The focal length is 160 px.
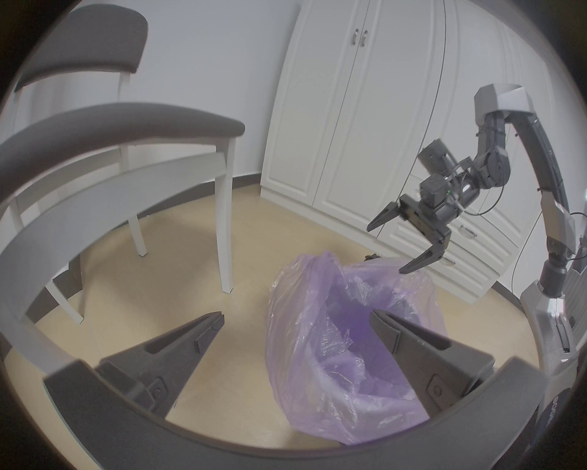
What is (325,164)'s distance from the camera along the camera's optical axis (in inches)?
30.26

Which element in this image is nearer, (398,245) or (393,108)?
(393,108)

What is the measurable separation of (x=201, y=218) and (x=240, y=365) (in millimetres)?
665

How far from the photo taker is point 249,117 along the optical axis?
34.67 inches

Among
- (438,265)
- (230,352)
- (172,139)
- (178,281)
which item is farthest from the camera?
(438,265)

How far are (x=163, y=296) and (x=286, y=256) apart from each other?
1.490ft

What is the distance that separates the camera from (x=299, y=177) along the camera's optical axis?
2.865 feet

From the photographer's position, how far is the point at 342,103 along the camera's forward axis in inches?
23.48

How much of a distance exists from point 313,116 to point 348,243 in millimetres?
692

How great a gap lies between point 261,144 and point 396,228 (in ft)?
3.567

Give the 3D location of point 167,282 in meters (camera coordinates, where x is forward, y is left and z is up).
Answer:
(0.405, 0.391, -0.145)

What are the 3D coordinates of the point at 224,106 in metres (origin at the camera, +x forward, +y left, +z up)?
(0.702, 0.385, 0.726)

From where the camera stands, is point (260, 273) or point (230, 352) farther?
point (260, 273)

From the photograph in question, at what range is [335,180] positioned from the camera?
0.776m

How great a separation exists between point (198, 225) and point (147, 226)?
249mm

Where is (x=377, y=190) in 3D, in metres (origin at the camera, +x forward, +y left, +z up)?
(0.689, -0.399, 0.215)

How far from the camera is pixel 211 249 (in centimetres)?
57.2

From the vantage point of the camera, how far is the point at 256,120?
0.939 metres

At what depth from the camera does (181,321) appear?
330mm

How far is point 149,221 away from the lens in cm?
60.3

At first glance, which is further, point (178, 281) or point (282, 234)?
point (282, 234)

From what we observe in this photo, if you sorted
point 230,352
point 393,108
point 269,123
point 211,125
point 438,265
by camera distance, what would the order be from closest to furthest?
1. point 211,125
2. point 230,352
3. point 393,108
4. point 438,265
5. point 269,123

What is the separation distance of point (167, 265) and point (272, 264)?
0.380 meters
